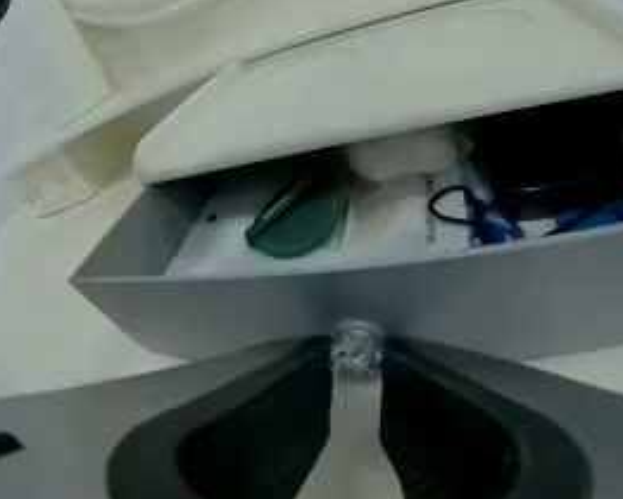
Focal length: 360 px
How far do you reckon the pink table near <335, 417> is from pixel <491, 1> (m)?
I don't see the pink table anywhere in the frame.
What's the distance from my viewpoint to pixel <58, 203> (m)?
approx. 0.431 meters
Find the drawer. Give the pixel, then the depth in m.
<441, 274>, 0.100 meters
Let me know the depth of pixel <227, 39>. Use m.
approx. 0.366 meters
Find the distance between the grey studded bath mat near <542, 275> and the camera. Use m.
I don't see any grey studded bath mat in this image.
